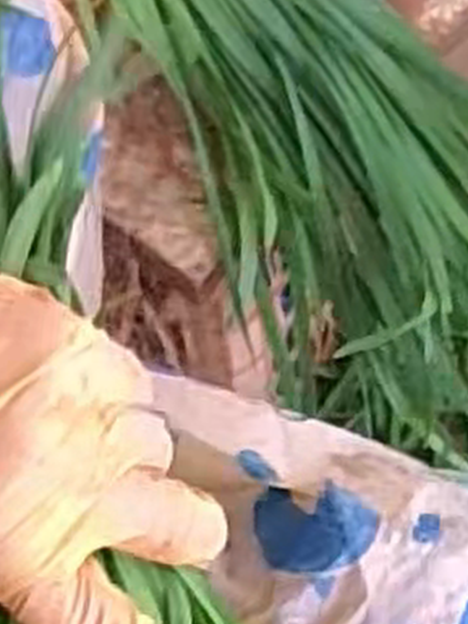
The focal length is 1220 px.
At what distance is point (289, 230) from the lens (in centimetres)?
64.5

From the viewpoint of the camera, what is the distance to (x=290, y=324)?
64.8 centimetres

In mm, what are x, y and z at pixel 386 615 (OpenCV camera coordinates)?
(46, 92, 359)

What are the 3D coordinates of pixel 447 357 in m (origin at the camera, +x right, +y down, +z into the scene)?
(0.111, 0.024, 0.627)

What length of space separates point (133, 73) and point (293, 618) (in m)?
0.437

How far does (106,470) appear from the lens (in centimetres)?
31.3

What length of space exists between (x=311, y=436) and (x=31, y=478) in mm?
134

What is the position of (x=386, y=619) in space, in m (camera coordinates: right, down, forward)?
(0.046, 0.094, 0.361)

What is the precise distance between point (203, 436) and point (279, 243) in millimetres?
272

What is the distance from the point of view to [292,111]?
65.9 cm

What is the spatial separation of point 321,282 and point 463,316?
0.255ft

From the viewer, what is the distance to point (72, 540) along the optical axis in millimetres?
299

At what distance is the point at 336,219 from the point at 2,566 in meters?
0.382

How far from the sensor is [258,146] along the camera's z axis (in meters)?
0.656

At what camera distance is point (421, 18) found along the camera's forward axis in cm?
71.3

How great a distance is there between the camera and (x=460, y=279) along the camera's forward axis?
62.7 centimetres

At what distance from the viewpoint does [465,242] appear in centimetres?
62.9
